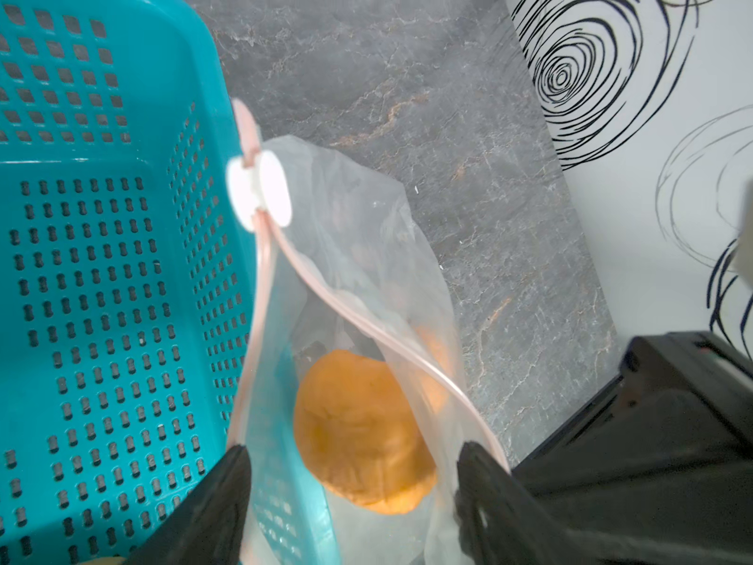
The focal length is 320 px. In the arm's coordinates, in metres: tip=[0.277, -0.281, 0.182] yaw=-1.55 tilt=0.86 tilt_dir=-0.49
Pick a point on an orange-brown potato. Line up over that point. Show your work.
Orange-brown potato: at (357, 431)
Spot straight below the gripper: (240, 408)
Offset right in the picture ≈ 0.016 m
Offset up in the picture ≈ 0.004 m
Picture right, in the arm's axes = (cos(yaw), sin(yaw)) = (cos(-1.55), sin(-1.55)) = (0.021, -1.000)
Picture up, in the arm's axes = (-sin(yaw), cos(yaw)) = (1.000, 0.021)
Move = offset right * picture right + offset up * picture up = 0.016 * (0.021, -1.000) + 0.004 * (1.000, 0.021) = (0.004, -0.016) m
New position = tip + move = (0.277, -0.281) + (0.004, -0.016) = (0.281, -0.297) m
Length of the move = sqrt(0.004^2 + (-0.016)^2) = 0.016 m
Already lined up (within 0.02 m)? 0.016 < 0.02, so yes
